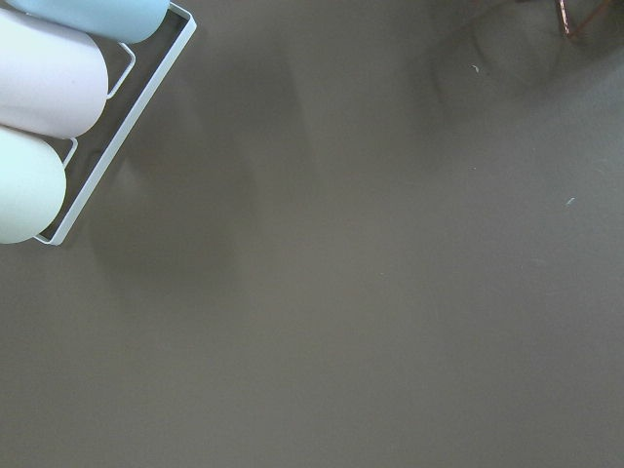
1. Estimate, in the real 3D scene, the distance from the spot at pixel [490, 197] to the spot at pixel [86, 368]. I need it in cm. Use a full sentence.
distance from the spot at pixel [490, 197] to the spot at pixel [86, 368] is roughly 35.4 centimeters
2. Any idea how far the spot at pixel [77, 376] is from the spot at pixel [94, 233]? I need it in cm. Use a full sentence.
Going straight from the spot at pixel [77, 376] to the spot at pixel [94, 233] covers 11.5 centimeters.
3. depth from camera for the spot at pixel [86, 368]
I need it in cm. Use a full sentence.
Along the camera's viewing axis, the spot at pixel [86, 368] is 36.1 centimeters out.
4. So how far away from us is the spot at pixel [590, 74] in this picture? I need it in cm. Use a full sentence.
As far as I can tell, the spot at pixel [590, 74] is 38.1 centimeters from the camera.
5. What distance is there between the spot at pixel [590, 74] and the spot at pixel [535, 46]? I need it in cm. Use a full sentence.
The estimated distance from the spot at pixel [535, 46] to the spot at pixel [590, 74] is 5.1 centimeters.
